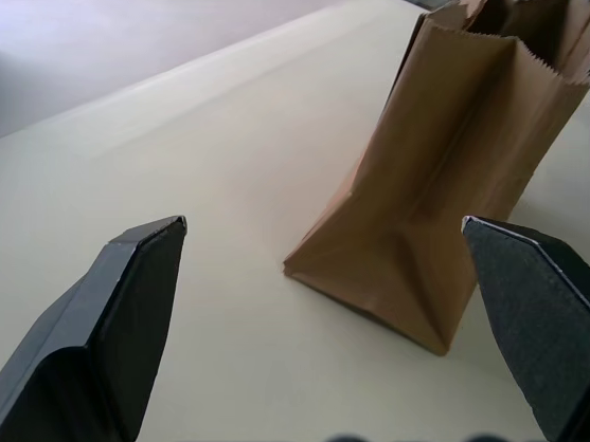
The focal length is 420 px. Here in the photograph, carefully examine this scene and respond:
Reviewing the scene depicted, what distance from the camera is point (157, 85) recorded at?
31.0 centimetres

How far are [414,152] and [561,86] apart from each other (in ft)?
0.215

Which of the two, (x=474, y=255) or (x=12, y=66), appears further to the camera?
(x=12, y=66)

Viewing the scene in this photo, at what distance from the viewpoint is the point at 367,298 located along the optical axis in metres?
0.226

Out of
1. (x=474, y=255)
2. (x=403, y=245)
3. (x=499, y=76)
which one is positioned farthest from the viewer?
(x=403, y=245)

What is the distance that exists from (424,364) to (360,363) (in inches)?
1.34

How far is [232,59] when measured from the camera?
0.368m

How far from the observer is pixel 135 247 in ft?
0.247

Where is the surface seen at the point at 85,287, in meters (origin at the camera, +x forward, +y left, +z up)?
(0.067, 0.034, -0.011)

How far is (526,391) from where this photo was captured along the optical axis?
76mm

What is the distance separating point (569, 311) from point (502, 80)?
137 mm

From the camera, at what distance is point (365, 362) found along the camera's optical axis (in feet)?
0.668

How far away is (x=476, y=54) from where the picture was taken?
0.167 metres

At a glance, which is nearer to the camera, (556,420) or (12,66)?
(556,420)

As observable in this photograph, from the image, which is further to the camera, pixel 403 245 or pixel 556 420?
pixel 403 245

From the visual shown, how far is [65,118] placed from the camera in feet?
0.855

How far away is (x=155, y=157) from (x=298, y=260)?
0.374ft

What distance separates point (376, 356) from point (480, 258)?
0.124 meters

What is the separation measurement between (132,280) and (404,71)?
5.51 inches

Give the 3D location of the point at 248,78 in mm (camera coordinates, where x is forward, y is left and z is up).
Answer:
(354, 40, 122)

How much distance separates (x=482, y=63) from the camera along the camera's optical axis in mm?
171

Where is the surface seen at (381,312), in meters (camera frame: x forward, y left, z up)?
(0.222, -0.046, -0.048)

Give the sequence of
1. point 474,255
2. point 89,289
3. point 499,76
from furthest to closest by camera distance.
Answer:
point 499,76
point 474,255
point 89,289
